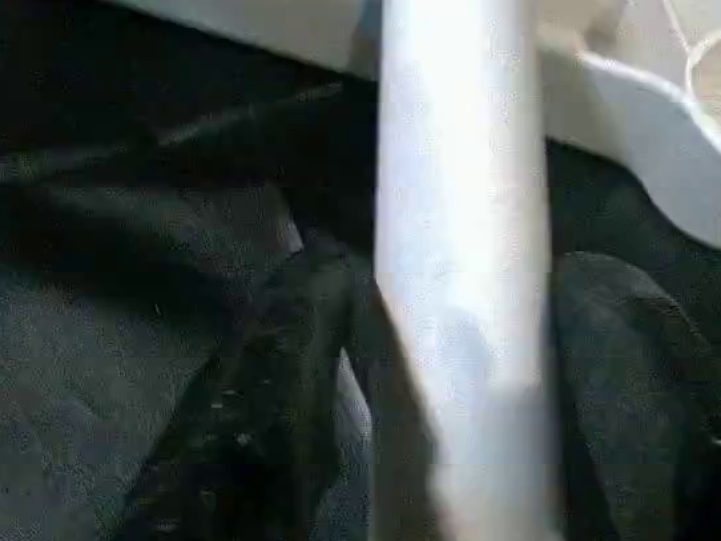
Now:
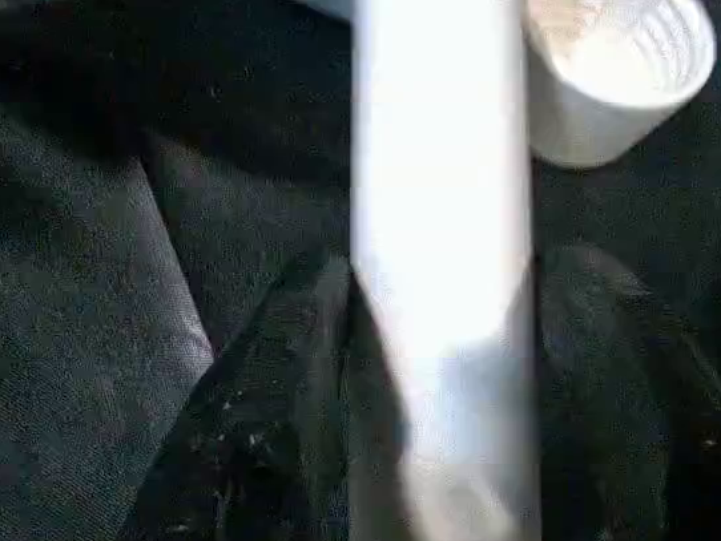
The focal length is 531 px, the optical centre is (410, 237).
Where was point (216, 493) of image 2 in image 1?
on the gripper
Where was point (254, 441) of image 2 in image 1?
on the gripper
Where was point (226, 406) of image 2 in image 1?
on the gripper
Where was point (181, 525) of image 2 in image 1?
on the gripper
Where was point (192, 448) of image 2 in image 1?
on the gripper
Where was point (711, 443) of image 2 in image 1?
on the gripper
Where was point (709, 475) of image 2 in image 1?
on the gripper
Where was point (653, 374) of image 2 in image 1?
on the gripper
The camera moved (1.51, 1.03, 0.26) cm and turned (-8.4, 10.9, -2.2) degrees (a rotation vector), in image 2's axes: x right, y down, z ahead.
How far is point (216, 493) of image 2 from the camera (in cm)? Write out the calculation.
Same point in image 1: it moves with the camera, so can't triangulate
Depth ~ 5.4 cm
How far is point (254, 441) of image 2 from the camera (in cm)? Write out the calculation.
Same point in image 1: it moves with the camera, so can't triangulate
Depth ~ 5.9 cm
